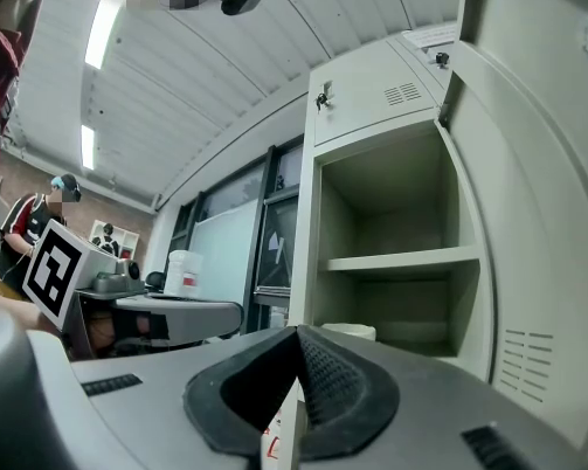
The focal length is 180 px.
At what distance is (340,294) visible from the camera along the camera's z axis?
43.7 centimetres

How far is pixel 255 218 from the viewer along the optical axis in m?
1.593

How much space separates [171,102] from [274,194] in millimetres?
1734

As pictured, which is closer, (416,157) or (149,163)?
(416,157)

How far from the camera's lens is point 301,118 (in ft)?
4.973

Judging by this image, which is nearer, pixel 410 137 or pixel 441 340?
pixel 410 137

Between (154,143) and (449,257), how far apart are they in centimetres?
335.9

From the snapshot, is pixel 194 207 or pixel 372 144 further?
pixel 194 207

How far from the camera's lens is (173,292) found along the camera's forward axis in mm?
1160

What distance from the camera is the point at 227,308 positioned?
13.7 cm

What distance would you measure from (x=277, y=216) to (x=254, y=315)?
878 millimetres

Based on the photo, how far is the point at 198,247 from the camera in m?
2.408

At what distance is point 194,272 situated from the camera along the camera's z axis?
1.310 metres

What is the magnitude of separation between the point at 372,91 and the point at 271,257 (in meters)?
1.366

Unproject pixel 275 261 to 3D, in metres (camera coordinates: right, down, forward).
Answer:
(-0.165, 0.231, 1.530)

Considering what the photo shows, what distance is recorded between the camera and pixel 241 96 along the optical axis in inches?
62.16

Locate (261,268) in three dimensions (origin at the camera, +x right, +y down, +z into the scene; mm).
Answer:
(-273, 277, 1439)
